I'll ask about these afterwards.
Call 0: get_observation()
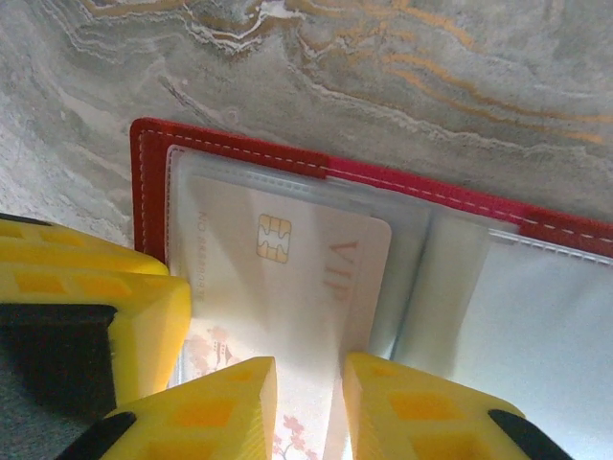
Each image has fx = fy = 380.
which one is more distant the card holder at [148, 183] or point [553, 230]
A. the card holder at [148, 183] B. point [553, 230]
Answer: A
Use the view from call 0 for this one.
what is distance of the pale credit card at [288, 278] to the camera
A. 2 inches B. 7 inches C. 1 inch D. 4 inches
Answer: D
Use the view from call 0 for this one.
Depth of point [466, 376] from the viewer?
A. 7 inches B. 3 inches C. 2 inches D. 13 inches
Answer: B
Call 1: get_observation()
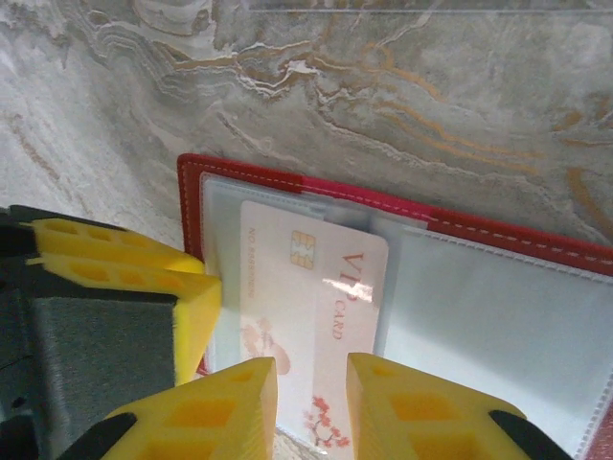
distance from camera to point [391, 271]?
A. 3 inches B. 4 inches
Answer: B
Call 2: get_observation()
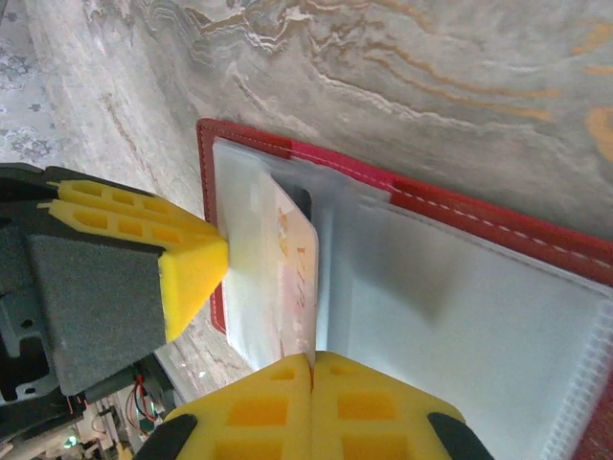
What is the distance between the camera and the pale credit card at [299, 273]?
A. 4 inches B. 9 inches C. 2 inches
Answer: A
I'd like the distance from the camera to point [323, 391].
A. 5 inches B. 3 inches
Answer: B
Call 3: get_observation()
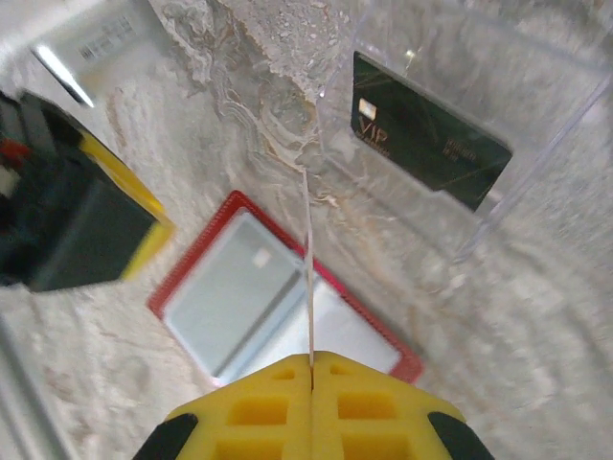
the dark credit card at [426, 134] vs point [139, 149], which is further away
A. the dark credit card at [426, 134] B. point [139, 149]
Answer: B
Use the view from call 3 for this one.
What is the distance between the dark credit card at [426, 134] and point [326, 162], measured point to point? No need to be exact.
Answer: 3 inches
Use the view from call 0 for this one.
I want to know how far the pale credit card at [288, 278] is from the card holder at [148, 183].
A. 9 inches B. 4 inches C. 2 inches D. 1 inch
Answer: C
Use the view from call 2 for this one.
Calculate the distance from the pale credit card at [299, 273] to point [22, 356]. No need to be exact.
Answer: 4 inches
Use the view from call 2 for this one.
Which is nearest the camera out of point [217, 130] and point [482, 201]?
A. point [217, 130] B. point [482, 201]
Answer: B
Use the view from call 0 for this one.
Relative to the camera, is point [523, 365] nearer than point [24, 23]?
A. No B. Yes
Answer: B
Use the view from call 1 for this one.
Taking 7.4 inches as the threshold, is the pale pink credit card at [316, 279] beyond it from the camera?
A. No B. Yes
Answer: A
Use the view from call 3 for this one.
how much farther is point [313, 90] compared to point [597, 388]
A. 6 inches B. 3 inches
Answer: B
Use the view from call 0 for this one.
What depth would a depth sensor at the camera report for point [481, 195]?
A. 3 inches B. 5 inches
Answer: A
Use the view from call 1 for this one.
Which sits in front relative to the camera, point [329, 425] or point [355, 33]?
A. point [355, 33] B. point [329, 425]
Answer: A
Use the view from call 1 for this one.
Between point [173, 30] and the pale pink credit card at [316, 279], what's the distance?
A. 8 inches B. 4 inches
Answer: B
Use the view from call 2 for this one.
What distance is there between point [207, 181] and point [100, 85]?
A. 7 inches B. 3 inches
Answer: A
